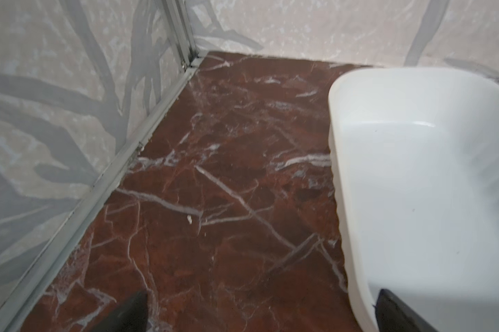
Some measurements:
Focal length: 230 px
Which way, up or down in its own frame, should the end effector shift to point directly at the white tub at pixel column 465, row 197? Down
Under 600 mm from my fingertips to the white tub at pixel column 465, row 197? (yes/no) Yes
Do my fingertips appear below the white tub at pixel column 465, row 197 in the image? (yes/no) Yes
